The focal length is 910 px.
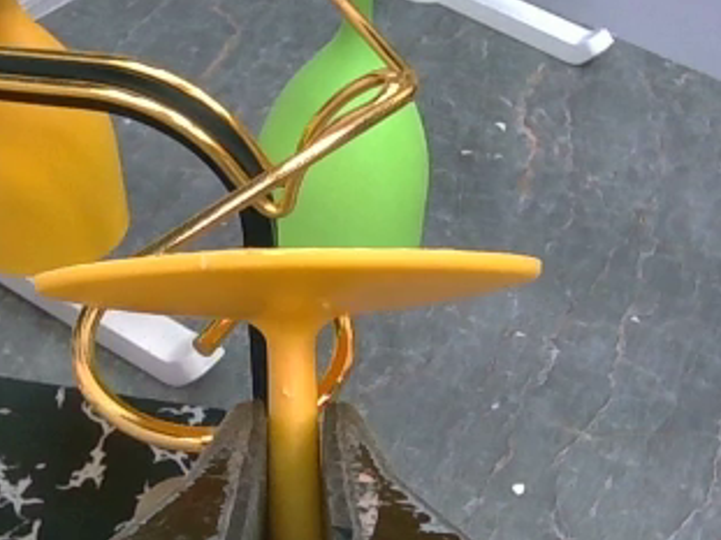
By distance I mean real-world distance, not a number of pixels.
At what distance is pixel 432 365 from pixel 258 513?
45.1 centimetres

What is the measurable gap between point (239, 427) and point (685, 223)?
0.592 meters

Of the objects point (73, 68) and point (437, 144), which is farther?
point (437, 144)

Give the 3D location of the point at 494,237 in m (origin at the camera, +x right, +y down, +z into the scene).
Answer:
(0.092, -0.022, 0.631)

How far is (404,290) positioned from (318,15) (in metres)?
0.721

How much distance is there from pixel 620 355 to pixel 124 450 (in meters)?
0.305

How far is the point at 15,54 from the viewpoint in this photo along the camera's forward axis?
25.8cm

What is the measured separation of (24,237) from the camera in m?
0.400

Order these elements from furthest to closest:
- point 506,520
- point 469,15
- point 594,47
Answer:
1. point 469,15
2. point 594,47
3. point 506,520

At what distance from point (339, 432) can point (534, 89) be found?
0.675 m

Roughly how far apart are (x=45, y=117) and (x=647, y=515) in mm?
368

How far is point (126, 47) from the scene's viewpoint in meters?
0.750

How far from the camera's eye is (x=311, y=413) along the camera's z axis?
13.0cm

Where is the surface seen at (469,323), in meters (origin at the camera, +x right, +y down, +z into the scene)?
(0.068, 0.034, 0.575)

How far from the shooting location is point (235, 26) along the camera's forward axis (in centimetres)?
78.7

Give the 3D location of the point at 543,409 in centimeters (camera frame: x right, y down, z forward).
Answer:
(10.7, 8.2, 53.5)

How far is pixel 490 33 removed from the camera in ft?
2.665

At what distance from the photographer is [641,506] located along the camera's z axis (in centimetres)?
49.6

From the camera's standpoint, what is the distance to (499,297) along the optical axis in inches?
23.28

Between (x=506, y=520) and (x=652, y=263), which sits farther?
(x=652, y=263)

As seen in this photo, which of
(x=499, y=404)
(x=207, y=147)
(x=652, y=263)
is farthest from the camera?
(x=652, y=263)

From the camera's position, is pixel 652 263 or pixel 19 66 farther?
pixel 652 263

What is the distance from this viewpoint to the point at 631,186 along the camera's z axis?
2.242 feet
